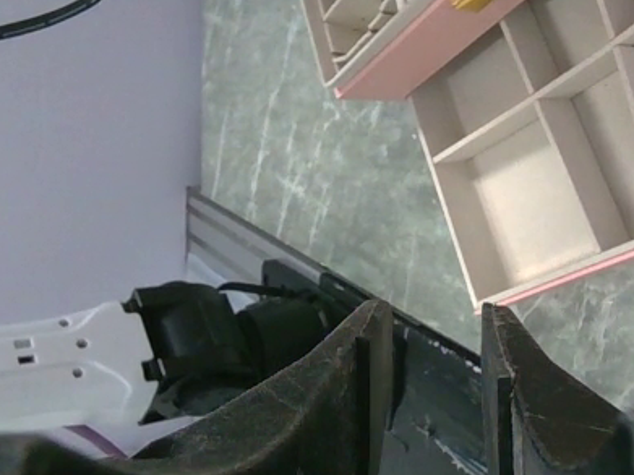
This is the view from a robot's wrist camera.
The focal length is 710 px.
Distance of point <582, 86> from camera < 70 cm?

Yes.

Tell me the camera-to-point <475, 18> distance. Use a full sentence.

The camera sees point <475, 18> at a depth of 31.2 cm.

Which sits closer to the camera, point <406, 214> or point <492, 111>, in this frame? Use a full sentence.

Comparing how far point <406, 214> and point <492, 111> are from the camera, the nearer is point <492, 111>.

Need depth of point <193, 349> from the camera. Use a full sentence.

The z-distance from the camera to point <193, 349> is 46.6 cm.

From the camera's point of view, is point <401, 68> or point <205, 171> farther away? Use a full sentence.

Comparing how far point <205, 171> and point <401, 68> are from the camera, the farther is point <205, 171>.

